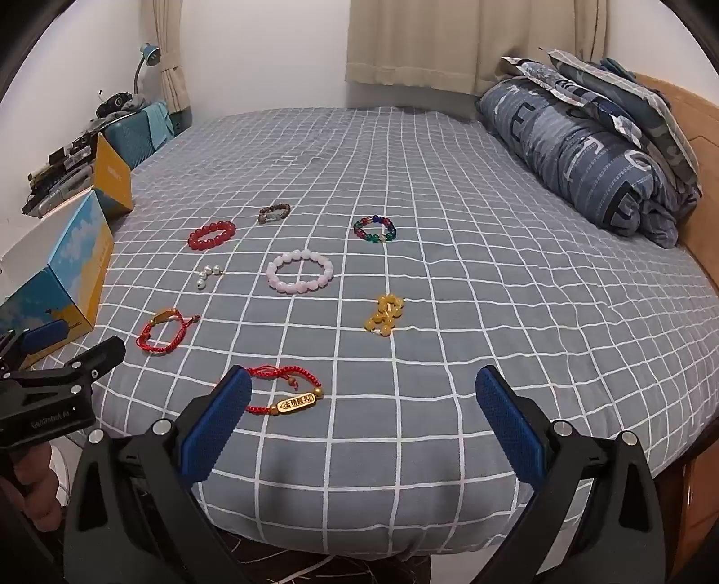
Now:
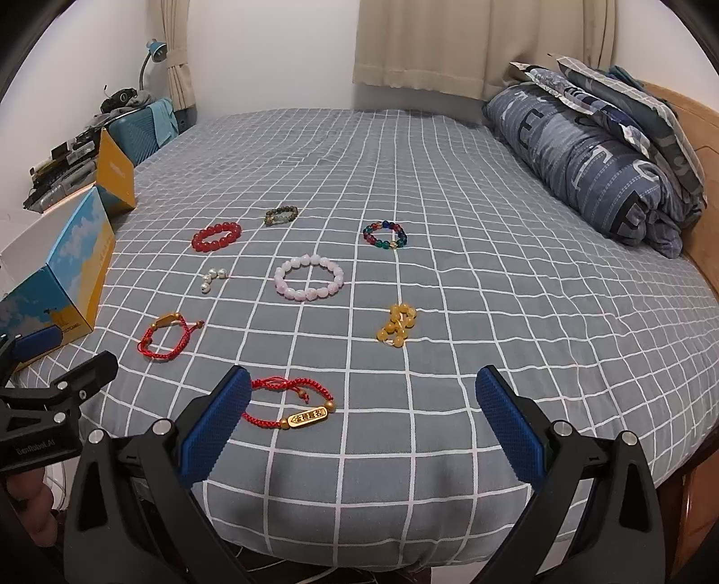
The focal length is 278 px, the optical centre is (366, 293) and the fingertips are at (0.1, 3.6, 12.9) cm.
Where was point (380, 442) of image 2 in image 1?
[367, 427]
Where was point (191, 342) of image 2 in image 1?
[187, 335]
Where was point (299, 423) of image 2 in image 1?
[288, 409]
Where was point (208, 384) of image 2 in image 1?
[204, 375]
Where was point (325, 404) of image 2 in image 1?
[313, 390]
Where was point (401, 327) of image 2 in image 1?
[388, 317]
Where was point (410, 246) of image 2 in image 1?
[399, 239]
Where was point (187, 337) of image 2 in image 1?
[183, 331]
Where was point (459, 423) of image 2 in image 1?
[446, 409]
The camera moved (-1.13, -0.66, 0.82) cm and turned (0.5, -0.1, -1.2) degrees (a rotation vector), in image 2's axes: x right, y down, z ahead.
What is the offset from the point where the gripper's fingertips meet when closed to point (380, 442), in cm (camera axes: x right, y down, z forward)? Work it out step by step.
Match in image 1: (367, 427)
Lens distortion: too large to triangulate
Depth by eye ≈ 17.5 cm
Right of the camera ≈ 0.9 cm
Down from the camera ≈ 10.5 cm
From the fingertips = (right, down, depth) - fingertips = (0.9, 10.5, 17.5) - (0.1, 3.6, 12.9) = (0.8, 6.9, 4.6) cm
Is that point where the fingertips would close? no
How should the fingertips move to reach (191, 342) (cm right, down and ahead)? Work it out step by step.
Match in image 1: (187, 335)
Lens distortion: too large to triangulate
Depth by eye ≈ 23.1 cm
Right of the camera ≈ -17.4 cm
Down from the camera ≈ 4.8 cm
From the fingertips = (right, down, depth) - fingertips = (-17.4, 4.8, 23.1) - (0.1, 3.6, 12.9) = (-17.5, 1.2, 10.2) cm
Is that point where the fingertips would close? no
